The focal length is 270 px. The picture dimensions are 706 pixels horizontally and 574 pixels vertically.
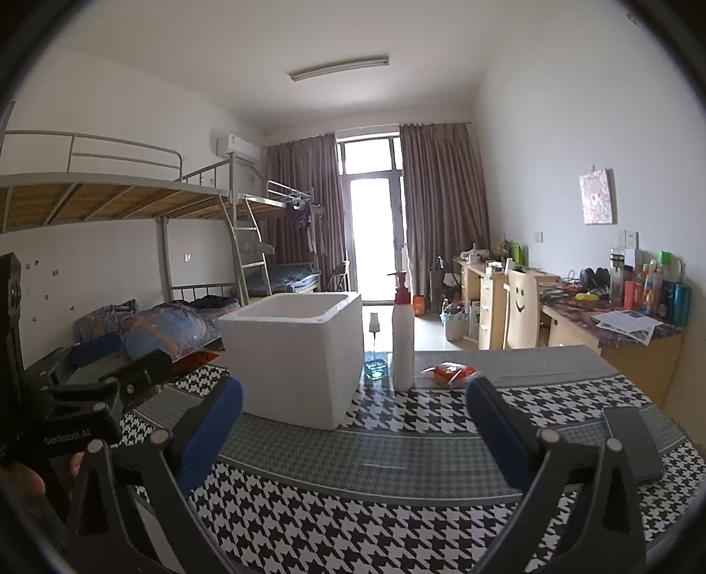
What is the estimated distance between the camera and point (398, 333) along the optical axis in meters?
0.418

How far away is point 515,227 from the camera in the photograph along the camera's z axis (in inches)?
93.18

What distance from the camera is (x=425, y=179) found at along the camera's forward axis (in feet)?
11.319

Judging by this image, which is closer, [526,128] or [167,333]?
[167,333]

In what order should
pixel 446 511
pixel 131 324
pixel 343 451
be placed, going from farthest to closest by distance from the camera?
1. pixel 131 324
2. pixel 343 451
3. pixel 446 511

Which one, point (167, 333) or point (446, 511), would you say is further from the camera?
point (167, 333)

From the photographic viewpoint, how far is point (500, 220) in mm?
2809

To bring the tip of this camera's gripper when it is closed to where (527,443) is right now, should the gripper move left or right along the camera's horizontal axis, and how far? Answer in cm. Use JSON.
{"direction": "right", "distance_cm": 5.2}

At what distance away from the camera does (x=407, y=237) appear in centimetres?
372.9

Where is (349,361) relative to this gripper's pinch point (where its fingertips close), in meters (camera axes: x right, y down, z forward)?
(-0.007, 0.055, 0.273)

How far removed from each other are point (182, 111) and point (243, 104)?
0.983 meters

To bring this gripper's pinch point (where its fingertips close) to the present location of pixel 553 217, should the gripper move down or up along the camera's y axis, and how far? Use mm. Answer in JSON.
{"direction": "up", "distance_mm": 656}

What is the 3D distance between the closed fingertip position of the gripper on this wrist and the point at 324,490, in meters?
0.199

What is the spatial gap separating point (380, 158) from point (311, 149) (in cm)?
106.9

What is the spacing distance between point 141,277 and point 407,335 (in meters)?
2.588

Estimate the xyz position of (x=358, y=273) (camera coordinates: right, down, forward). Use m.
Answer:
(0.064, -0.409, 4.116)

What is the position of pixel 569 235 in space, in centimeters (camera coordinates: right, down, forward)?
(143.4, -43.6, 133.3)

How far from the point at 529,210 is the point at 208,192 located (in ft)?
8.651

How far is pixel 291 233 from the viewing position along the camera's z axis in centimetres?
401.7

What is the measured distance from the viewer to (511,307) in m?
1.220

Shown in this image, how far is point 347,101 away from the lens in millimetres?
3098

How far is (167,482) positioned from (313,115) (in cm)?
448.1

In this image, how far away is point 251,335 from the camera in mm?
334

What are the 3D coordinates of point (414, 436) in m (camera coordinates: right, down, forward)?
(0.079, 0.177, 0.316)

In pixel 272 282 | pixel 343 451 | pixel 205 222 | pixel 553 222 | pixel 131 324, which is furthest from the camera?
pixel 272 282

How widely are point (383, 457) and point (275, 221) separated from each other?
4.230m

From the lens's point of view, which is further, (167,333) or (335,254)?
(335,254)
